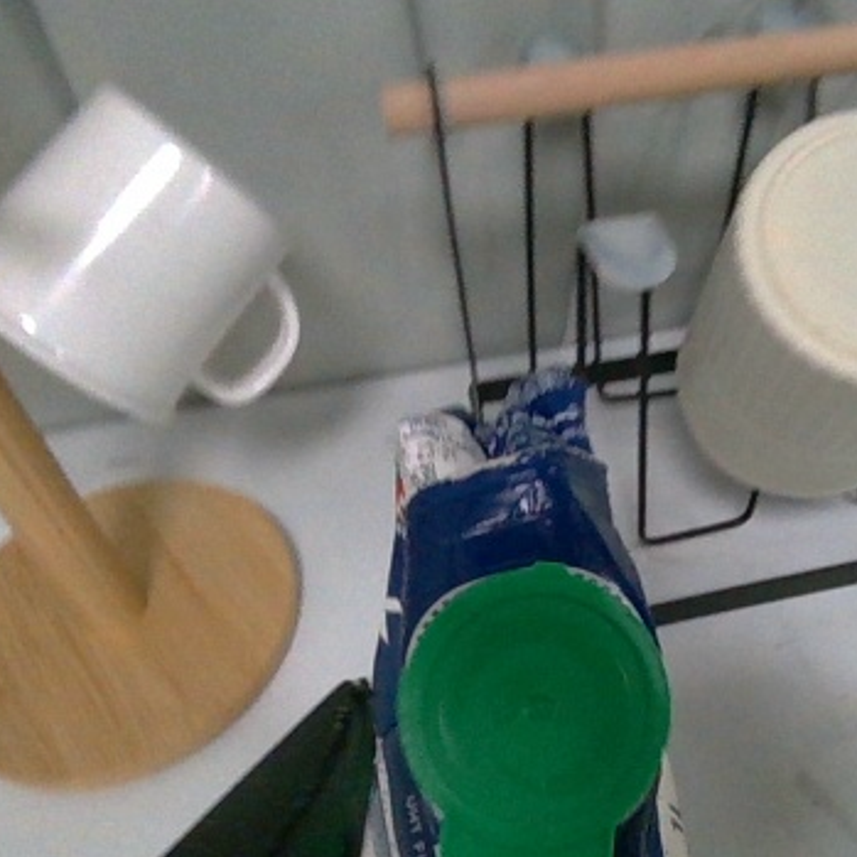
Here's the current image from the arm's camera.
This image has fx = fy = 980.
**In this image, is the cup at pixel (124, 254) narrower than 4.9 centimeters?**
No

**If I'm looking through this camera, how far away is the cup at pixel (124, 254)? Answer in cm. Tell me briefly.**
24.6 centimeters or so.

